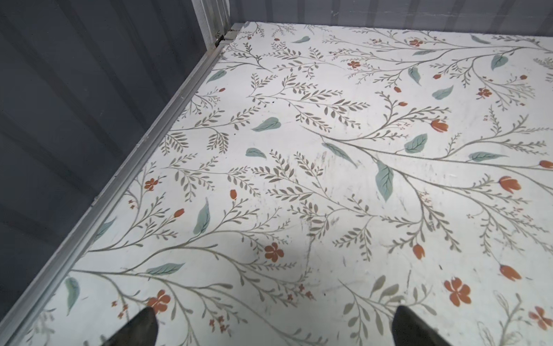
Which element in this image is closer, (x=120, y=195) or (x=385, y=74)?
(x=120, y=195)

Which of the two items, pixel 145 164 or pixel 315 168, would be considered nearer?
pixel 315 168

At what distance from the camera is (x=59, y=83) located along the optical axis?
0.778ft

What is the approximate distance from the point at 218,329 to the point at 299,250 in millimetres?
76

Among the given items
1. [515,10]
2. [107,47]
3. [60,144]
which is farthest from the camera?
[515,10]

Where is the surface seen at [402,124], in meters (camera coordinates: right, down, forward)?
(0.129, -0.046, 0.246)

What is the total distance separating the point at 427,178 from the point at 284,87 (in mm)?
182

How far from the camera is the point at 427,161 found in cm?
21.8

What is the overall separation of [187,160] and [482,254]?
259mm

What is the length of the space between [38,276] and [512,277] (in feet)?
1.313

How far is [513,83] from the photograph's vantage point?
264 mm

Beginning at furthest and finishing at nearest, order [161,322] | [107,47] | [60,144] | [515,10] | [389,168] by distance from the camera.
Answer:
[515,10]
[107,47]
[60,144]
[389,168]
[161,322]

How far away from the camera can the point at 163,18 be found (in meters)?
0.347

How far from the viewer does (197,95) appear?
1.001 ft

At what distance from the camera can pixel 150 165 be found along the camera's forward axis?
0.803 feet

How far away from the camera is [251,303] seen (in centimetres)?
16.4

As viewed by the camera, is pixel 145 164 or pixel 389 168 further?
pixel 145 164

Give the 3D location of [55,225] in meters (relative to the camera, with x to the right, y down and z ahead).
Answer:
(-0.234, 0.052, 0.247)

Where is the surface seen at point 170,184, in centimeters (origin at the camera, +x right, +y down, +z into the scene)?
(-10.3, 1.1, 22.9)

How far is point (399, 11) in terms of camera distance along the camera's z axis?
0.370 metres

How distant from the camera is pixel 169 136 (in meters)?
0.267

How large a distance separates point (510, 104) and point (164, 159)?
360 mm

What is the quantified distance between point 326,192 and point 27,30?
29.2 cm
